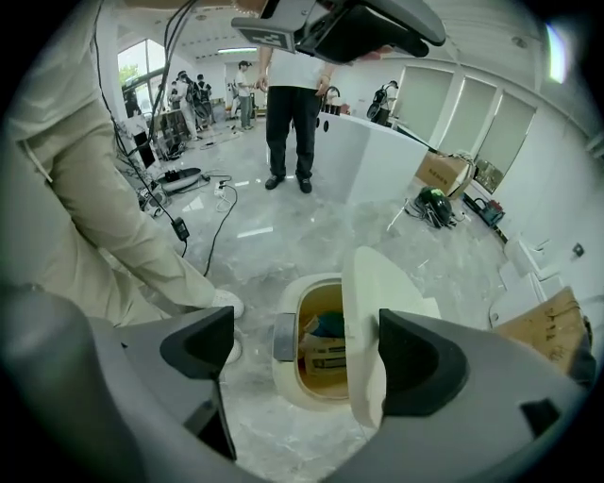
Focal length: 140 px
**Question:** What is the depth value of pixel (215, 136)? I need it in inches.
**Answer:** 93.9 in.

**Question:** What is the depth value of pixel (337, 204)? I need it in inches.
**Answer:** 40.9 in.

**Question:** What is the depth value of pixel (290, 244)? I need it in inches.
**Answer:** 30.2 in.

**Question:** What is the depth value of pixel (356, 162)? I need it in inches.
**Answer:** 33.2 in.

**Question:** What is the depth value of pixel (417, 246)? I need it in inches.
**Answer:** 33.5 in.

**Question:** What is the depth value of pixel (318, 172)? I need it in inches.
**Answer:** 53.3 in.

